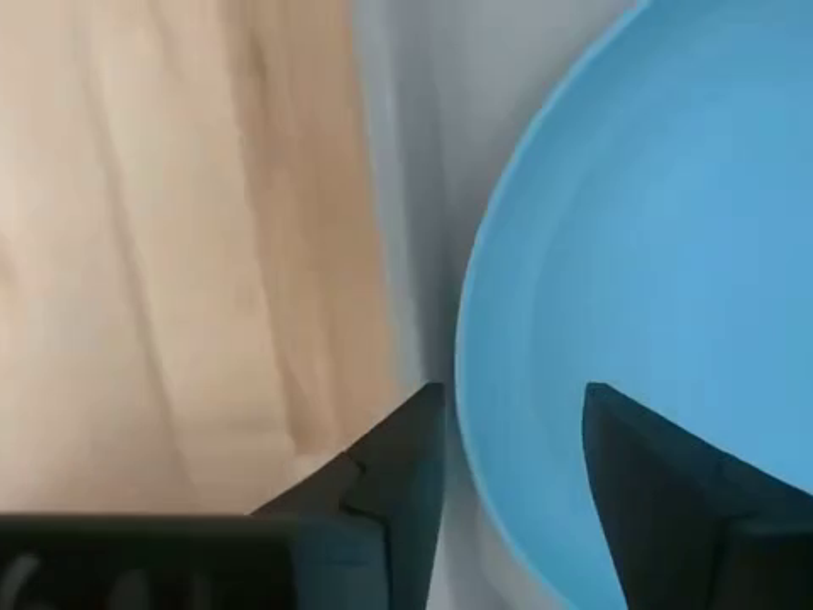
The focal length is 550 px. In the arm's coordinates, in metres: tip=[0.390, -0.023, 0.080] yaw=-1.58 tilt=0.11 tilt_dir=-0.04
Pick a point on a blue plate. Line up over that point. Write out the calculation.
Blue plate: at (737, 260)
Going straight down, the gripper lands at: (497, 324)
Gap right in the image ≈ 0.081 m
Gap up in the image ≈ 0.016 m
Image right, in the arm's axes = (cos(yaw), sin(yaw)) = (cos(-1.58), sin(-1.58)) = (-0.009, -1.000)
Image up, in the arm's axes = (-sin(yaw), cos(yaw)) = (1.000, -0.009)
Move = gap right * image right + gap up * image up = 0.081 * (-0.009, -1.000) + 0.016 * (1.000, -0.009) = (0.015, -0.081) m
Target = tip + move = (0.390, -0.023) + (0.015, -0.081) = (0.405, -0.104) m
Length of the move = sqrt(0.015^2 + (-0.081)^2) = 0.082 m
Lined up to begin with (within 0.02 m)? 0.082 >= 0.02, so no
